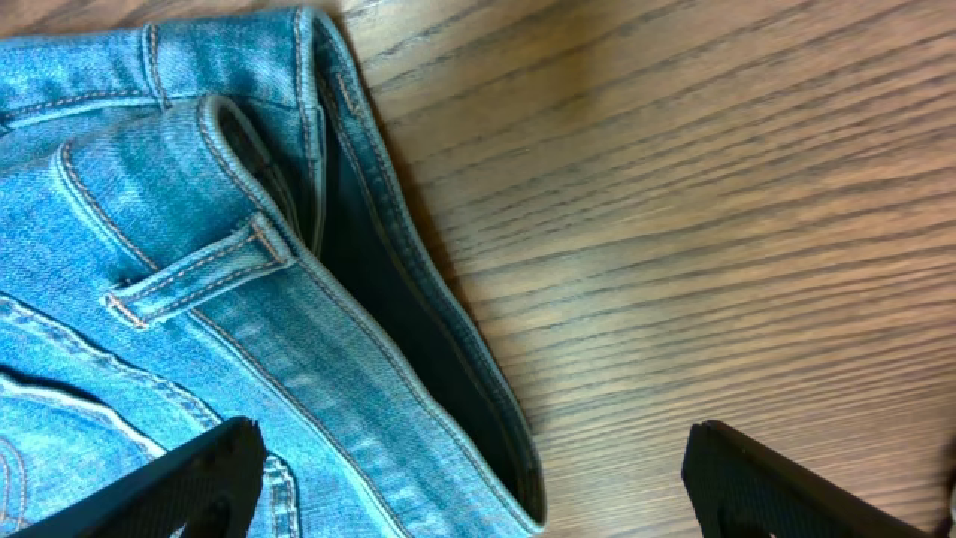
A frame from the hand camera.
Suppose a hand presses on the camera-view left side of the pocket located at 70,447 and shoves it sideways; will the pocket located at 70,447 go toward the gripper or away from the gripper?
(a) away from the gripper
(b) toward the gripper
b
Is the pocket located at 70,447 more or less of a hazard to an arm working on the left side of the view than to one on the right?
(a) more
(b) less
a
